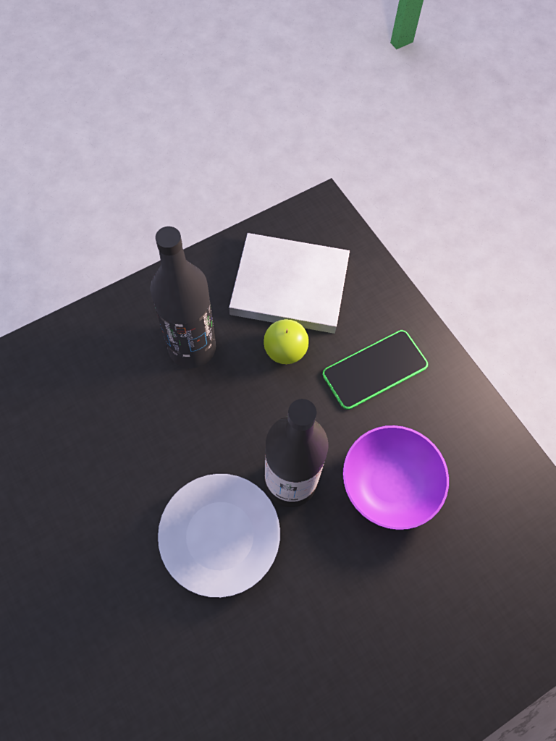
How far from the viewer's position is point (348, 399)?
1.030 metres

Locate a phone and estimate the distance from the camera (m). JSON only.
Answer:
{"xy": [374, 370], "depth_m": 1.050}

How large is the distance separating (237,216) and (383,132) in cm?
59.6

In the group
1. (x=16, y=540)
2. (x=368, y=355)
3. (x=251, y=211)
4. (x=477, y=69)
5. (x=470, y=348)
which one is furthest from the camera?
(x=477, y=69)

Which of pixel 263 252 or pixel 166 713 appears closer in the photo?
pixel 166 713

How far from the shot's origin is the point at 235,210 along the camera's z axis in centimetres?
213.8

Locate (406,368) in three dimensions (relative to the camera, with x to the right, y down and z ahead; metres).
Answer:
(0.201, -0.003, 1.053)

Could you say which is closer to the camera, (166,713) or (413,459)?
(166,713)

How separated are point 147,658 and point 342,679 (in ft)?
0.845

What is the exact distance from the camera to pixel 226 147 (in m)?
2.237

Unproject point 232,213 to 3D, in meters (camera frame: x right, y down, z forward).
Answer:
(-0.146, -0.496, 2.133)

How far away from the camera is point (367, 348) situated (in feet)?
3.494

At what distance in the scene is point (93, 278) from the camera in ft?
6.657

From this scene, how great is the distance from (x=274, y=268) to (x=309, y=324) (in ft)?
0.367

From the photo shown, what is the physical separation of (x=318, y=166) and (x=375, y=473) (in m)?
1.478

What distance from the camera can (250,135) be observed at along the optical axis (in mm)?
2260

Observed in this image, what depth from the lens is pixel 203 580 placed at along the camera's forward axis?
916 millimetres

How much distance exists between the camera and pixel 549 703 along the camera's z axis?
83.7 centimetres
